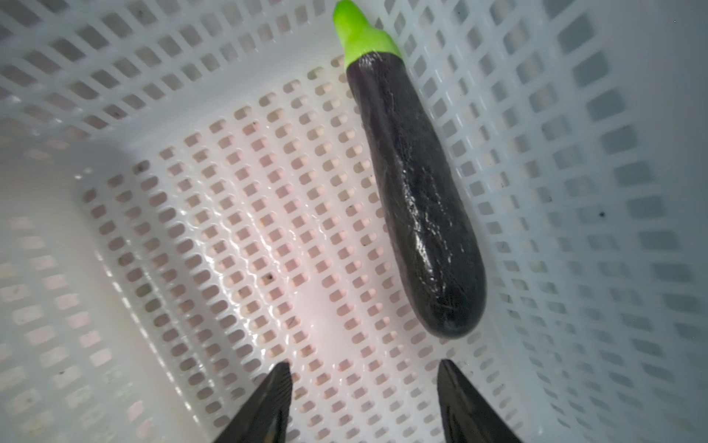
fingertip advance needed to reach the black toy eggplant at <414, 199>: 0.052 m
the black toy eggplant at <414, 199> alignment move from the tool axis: 0.028 m to the right, 0.046 m up
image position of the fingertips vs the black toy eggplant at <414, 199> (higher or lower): lower
